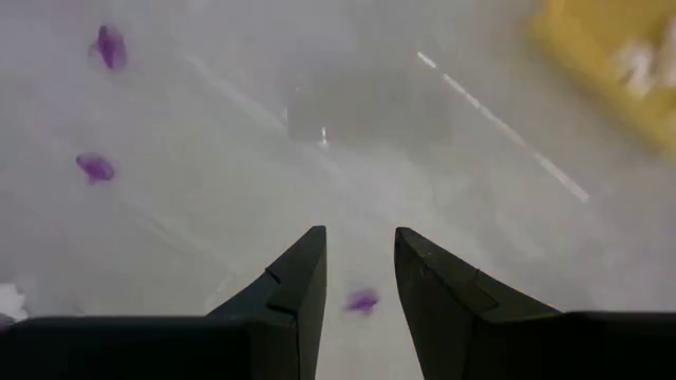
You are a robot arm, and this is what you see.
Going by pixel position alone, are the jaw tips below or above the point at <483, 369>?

above

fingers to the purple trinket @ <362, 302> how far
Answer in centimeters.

approx. 15cm

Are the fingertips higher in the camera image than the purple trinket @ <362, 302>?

yes

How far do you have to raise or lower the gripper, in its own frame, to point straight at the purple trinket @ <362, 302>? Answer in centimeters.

down 11cm

